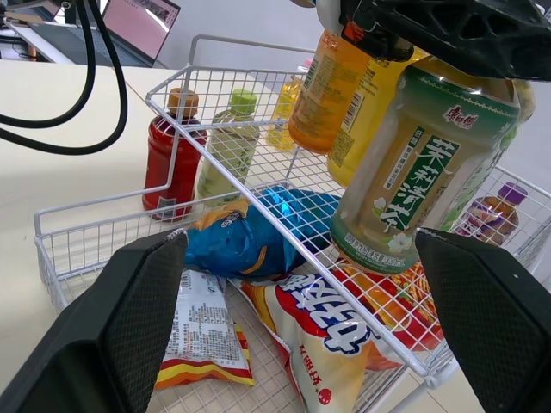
The estimated distance from the red bottle at [157, 163] to the pale bottle at [225, 146] is 8 centimetres.
The distance from the camera to pixel [393, 315] is 25 centimetres.
The 3D distance between pixel [244, 332] and pixel [110, 243] comes to 17 centimetres.
Relative to the camera, pixel [244, 332] is deeper than pixel [295, 376] by 5 centimetres.
